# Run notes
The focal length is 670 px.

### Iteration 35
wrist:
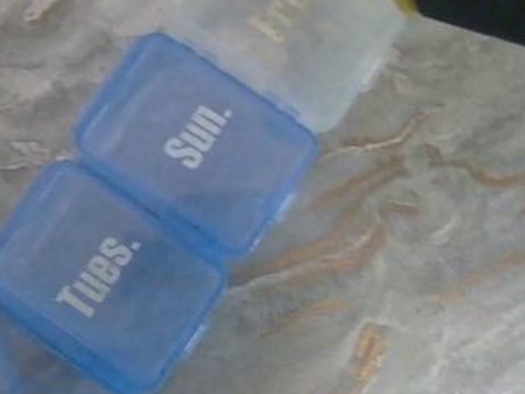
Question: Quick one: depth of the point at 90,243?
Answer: 11.6 centimeters

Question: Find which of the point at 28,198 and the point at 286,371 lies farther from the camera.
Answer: The point at 286,371

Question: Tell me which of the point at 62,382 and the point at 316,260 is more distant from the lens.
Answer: The point at 316,260

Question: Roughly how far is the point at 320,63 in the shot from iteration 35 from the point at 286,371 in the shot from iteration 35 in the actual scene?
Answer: 6.4 centimeters


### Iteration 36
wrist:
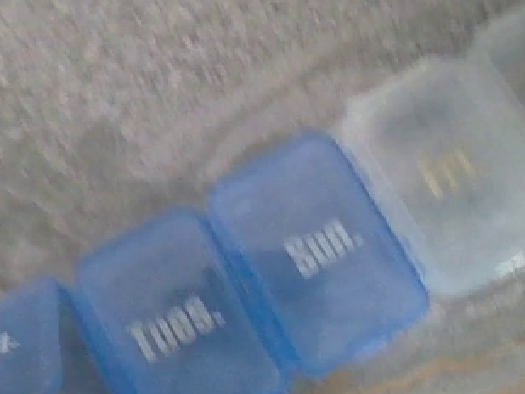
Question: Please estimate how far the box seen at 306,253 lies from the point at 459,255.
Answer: 4.1 centimeters


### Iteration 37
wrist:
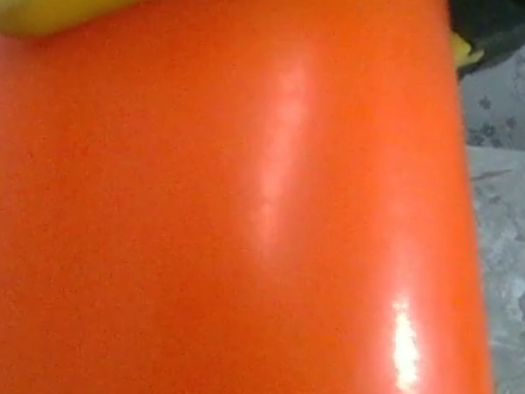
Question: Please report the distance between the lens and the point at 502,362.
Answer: 41.0 centimeters

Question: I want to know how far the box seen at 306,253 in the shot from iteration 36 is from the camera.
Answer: 12.3 centimeters


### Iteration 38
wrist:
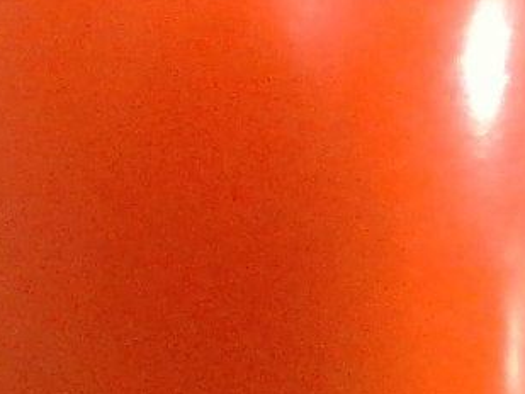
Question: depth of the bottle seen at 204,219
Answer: 4.5 centimeters

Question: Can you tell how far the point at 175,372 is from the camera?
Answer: 4.5 centimeters

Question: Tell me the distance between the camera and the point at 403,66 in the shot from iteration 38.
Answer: 4.9 centimeters

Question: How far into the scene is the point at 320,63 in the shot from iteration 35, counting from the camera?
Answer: 14.1 centimeters

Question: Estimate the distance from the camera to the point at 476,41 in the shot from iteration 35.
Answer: 14.9 centimeters

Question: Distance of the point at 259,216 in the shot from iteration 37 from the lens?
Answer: 4.8 centimeters

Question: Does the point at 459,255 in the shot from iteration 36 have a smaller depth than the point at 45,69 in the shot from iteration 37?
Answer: No

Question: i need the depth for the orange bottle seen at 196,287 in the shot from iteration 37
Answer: 4.7 centimeters

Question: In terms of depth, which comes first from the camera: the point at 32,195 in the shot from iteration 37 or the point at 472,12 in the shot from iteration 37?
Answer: The point at 32,195 in the shot from iteration 37

